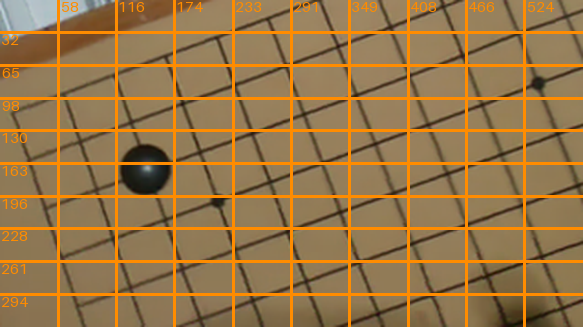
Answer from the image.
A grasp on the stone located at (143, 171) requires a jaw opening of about 0.9 inches.
